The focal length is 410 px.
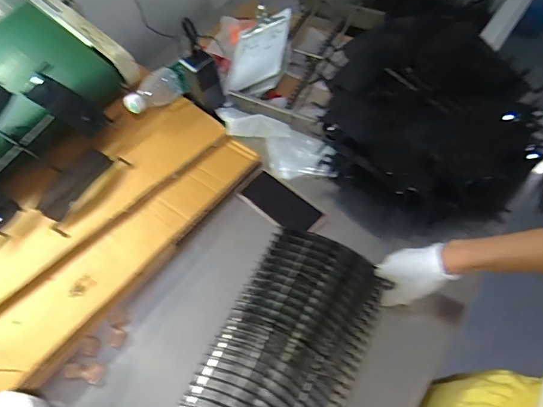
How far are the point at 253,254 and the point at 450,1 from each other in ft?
6.540

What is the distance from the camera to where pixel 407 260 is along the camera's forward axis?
0.589 m

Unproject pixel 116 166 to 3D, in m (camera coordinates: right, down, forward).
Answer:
(-0.292, -0.070, 0.783)

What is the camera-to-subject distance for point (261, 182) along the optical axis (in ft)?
2.524

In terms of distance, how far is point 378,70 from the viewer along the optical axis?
72.5 centimetres

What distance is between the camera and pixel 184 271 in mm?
701

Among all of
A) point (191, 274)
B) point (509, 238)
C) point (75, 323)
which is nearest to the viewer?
point (509, 238)

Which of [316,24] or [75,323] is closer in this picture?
[75,323]

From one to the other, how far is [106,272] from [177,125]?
0.329 m

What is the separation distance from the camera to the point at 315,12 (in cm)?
96.0

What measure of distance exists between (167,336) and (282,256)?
0.260 m

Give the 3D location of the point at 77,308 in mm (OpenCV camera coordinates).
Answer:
(-302, 163, 647)

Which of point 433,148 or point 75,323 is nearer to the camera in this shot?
point 75,323

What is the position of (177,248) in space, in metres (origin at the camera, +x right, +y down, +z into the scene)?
(-0.161, 0.077, 0.713)

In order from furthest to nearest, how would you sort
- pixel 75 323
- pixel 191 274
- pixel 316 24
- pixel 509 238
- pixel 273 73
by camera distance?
pixel 316 24 > pixel 273 73 > pixel 191 274 > pixel 75 323 > pixel 509 238

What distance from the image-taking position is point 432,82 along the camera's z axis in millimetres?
702

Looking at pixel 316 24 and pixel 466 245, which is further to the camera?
pixel 316 24

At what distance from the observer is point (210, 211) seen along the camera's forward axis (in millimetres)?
752

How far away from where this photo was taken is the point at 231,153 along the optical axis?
2.631 feet

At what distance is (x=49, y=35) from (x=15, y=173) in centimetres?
31.4

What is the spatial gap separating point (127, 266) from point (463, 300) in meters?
0.576

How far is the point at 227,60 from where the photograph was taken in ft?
3.114

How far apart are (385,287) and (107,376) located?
1.444 ft
